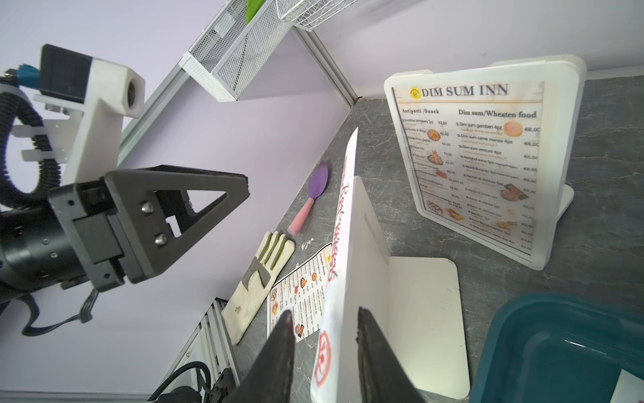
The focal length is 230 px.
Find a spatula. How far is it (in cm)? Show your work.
Pixel: (320, 174)
Opposite edges: (294, 236), (326, 163)
Span in the image = sqrt((326 - 294)^2 + (236 - 163)^2) = 80 px
Real span: about 20.5 cm
Depth = focal length * real span / span in the image = 230 * 20.5 / 80 = 58.9 cm
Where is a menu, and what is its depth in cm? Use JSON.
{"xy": [470, 125], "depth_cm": 21.3}
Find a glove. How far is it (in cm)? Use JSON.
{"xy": [276, 249], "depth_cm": 57.5}
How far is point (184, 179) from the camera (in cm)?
14.9
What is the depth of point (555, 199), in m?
0.194
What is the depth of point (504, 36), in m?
0.356
